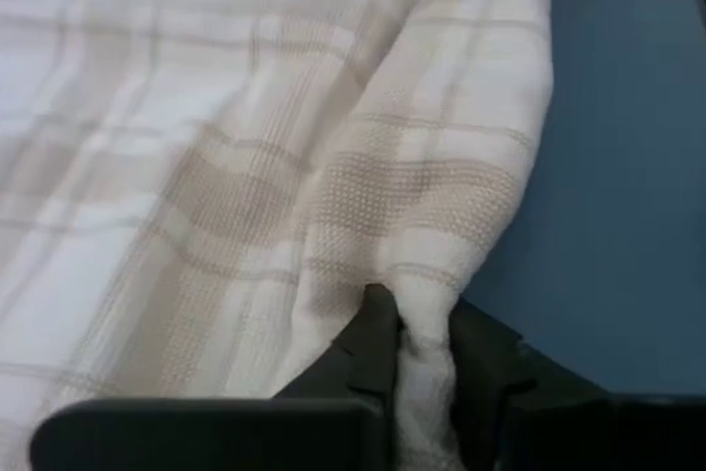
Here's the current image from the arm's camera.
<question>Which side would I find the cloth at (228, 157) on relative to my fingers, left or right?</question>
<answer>Left</answer>
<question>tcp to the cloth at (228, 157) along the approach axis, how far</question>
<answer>3.9 centimetres</answer>
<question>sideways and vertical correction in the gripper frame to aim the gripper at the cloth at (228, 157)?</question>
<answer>Left: 5.5 centimetres, up: 3.4 centimetres</answer>
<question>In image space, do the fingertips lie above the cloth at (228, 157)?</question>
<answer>No</answer>
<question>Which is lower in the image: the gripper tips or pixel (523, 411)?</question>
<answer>Pixel (523, 411)</answer>
